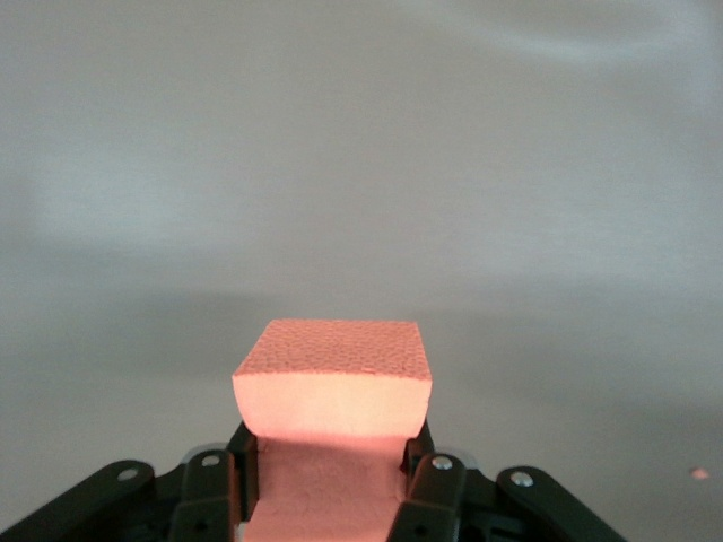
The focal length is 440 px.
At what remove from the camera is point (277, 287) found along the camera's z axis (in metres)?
0.39

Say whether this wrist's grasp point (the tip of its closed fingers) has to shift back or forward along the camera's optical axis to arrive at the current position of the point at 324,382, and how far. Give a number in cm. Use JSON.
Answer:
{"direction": "back", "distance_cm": 2.7}

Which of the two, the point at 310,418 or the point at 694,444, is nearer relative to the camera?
the point at 310,418

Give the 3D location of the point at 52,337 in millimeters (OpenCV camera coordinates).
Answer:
(-278, 55, 386)

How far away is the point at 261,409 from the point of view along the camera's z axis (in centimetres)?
13.6

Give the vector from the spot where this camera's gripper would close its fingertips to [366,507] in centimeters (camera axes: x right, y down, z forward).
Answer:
(1.1, 1.1, -2.6)

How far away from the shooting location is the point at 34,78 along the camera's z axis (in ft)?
1.21

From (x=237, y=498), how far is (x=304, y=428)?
2.7 cm

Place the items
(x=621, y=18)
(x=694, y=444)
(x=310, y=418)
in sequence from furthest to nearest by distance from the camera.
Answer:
(x=694, y=444), (x=621, y=18), (x=310, y=418)

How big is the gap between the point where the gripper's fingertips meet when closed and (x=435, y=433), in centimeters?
25.8

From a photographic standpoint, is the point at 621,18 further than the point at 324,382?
Yes

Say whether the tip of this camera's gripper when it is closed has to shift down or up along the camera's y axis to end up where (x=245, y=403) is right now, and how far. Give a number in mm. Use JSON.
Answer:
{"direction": "up", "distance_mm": 22}

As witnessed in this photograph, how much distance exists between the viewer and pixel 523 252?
0.39 meters

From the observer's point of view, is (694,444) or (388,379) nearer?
(388,379)

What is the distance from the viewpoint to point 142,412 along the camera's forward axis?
39.2 cm

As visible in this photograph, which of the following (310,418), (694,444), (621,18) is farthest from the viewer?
(694,444)

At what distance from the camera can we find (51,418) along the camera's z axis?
0.39 meters

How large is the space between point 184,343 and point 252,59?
254 millimetres

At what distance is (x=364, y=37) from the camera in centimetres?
37.1

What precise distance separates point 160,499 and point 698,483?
48.8 cm

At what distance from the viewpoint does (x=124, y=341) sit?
1.271 feet

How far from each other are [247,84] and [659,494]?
1.725 ft

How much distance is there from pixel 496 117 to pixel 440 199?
8.5 centimetres

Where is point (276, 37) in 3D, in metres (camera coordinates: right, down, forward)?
(-0.076, -0.203, 0.370)

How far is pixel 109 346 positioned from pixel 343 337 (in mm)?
313

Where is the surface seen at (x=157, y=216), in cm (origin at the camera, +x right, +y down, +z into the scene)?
(-18.1, -5.2, 38.0)

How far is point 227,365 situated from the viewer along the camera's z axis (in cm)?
39.0
